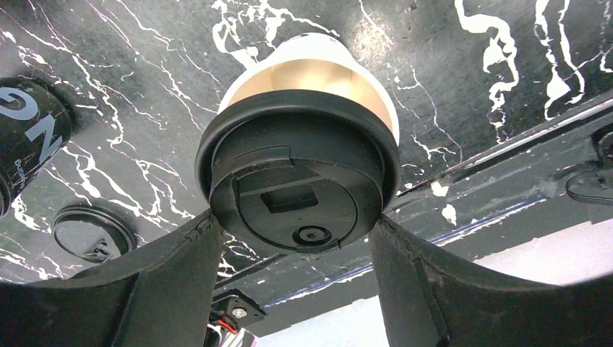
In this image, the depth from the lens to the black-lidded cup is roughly 227 millimeters.
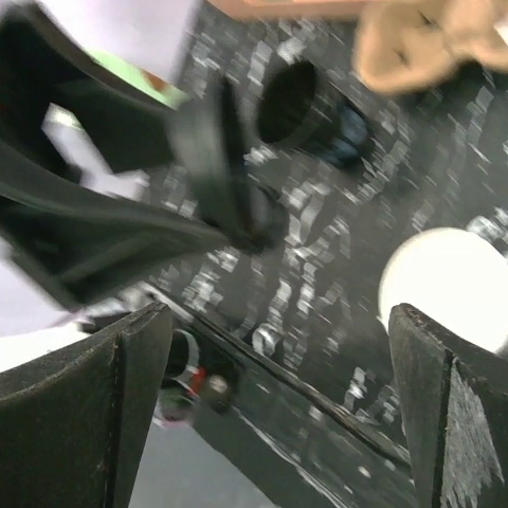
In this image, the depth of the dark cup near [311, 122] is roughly 406 millimeters.
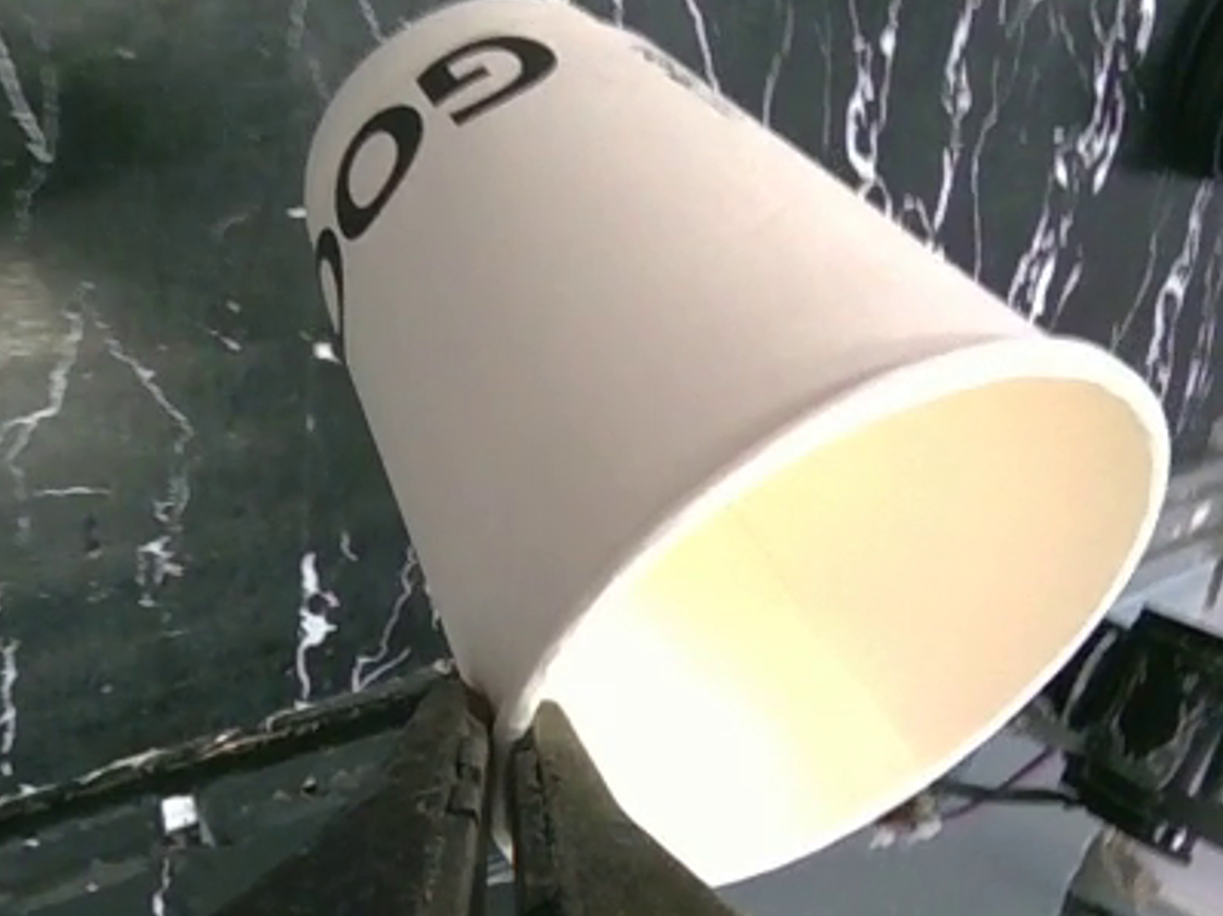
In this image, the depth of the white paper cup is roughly 125 millimeters.
